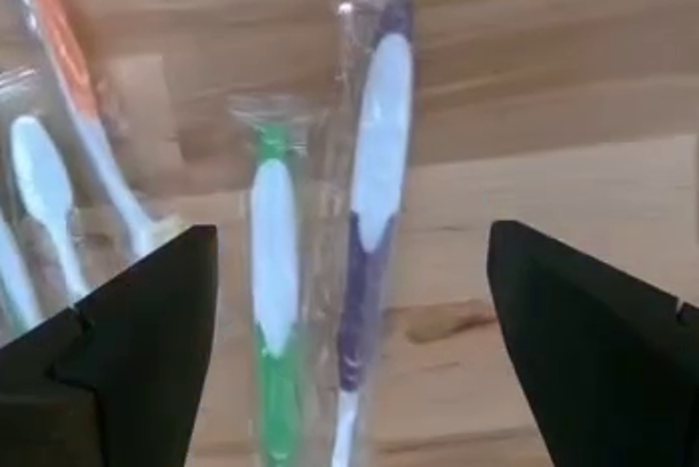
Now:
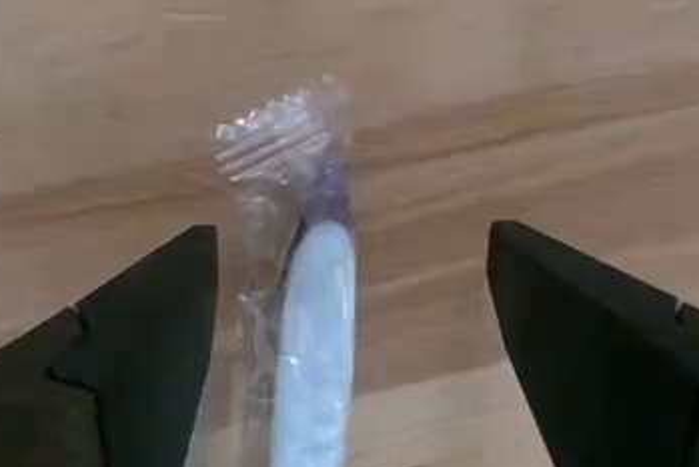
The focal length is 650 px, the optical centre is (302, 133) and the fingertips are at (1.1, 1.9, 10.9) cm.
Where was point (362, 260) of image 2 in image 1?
[419, 63]
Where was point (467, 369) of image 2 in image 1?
[496, 157]
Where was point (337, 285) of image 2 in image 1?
[401, 76]
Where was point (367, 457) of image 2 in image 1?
[417, 214]
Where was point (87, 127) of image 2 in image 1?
out of view
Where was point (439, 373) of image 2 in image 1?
[476, 158]
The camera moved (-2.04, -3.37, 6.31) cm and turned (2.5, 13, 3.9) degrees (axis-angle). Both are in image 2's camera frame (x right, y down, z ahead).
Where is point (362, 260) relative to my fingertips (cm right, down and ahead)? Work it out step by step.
In image 1: (419, 63)
Lens distortion: small
Without the rotation = (419, 63) rotated by (-2.5, -13, -3.9) degrees = (266, 90)
Parallax in y = 90 - 260 = -170 px
Pixels from centre = 90 - 133 = -43 px
Depth = (focal length * move down - pixels from centre * move ahead) / parallax = (650 * (-3.37) - (-43) * 6.31) / (-170) = (-2190.5 - (-271.33)) / (-170) = -1919.17 / (-170) = 11.3 cm
Right of the camera = (x - centre x) * depth / focal length = (362 - 302) * 11.3 / 650 = 1.0 cm
Down from the camera = (y - centre y) * depth / focal length = (260 - 133) * 11.3 / 650 = 2.2 cm
Offset = (right, down, depth) - fingertips = (1.0, 2.2, 11.3) - (1.1, 1.9, 10.9) = (-0.1, 0.3, 0.4) cm
Between the fingers? yes
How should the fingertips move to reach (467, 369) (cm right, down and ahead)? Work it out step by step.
In image 1: (496, 157)
Lens distortion: small
Without the rotation = (496, 157) rotated by (-2.5, -13, -3.9) degrees = (345, 176)
Parallax in y = 176 - 369 = -193 px
Pixels from centre = 176 - 133 = 43 px
Depth = (focal length * move down - pixels from centre * move ahead) / parallax = (650 * (-3.37) - 43 * 6.31) / (-193) = (-2190.5 - 271.33) / (-193) = -2461.83 / (-193) = 12.8 cm
Right of the camera = (x - centre x) * depth / focal length = (467 - 302) * 12.8 / 650 = 3.2 cm
Down from the camera = (y - centre y) * depth / focal length = (369 - 133) * 12.8 / 650 = 4.6 cm
Offset = (right, down, depth) - fingertips = (3.2, 4.6, 12.8) - (1.1, 1.9, 10.9) = (2.1, 2.7, 1.9) cm
Between the fingers? no
